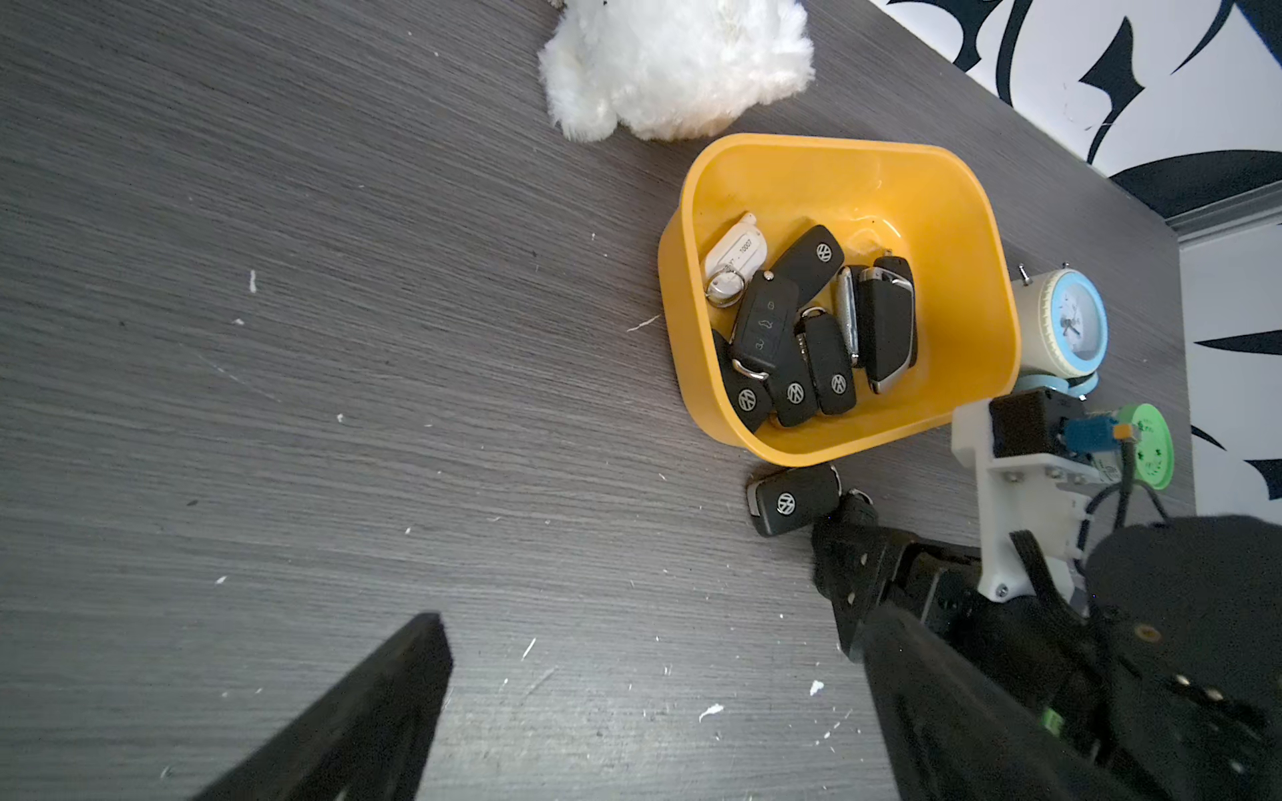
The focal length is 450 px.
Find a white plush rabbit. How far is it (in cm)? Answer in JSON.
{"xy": [665, 68], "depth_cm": 22.7}
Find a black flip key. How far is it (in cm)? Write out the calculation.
Location: (812, 259)
Edges: (792, 243), (828, 282)
Span in pixels = sqrt((828 - 792)^2 + (282 - 243)^2) = 53 px
Physical span ≈ 3.5 cm
Depth = focal length * physical span / span in pixels = 450 * 3.5 / 53 = 29.7 cm
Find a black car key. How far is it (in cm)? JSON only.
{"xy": [794, 496], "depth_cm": 27.7}
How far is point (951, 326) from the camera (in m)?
0.34
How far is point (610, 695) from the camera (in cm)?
23.8
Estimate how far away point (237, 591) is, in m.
0.19
